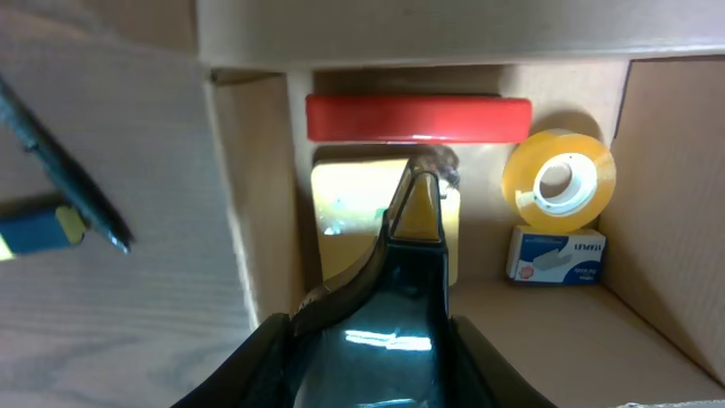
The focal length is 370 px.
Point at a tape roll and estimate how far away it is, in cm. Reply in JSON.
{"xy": [557, 147], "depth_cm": 19.0}
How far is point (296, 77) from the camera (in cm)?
18.8
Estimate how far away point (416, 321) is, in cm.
7.7
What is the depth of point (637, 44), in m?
0.099
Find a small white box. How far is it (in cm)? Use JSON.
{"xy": [552, 258], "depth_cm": 21.5}
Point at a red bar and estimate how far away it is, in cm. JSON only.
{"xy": [421, 119], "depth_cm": 16.5}
